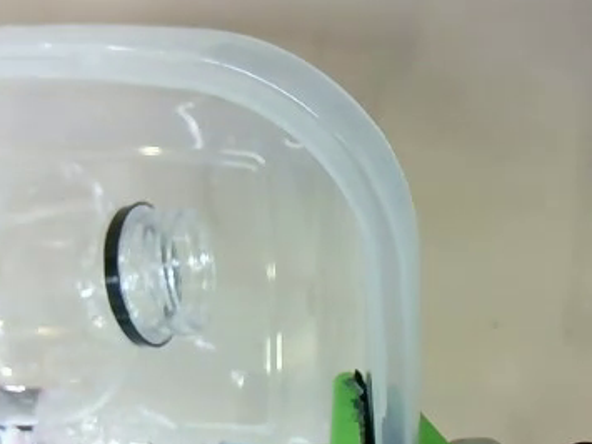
The distance between the lens and point column 529, row 194 is 31.9 centimeters.
The distance between the lens and point column 564, row 17 is 29.1 centimeters.
The distance between the lens and point column 464, row 254 is 33.3 centimeters.
The distance between the lens and point column 441, row 381 is 35.6 centimeters.
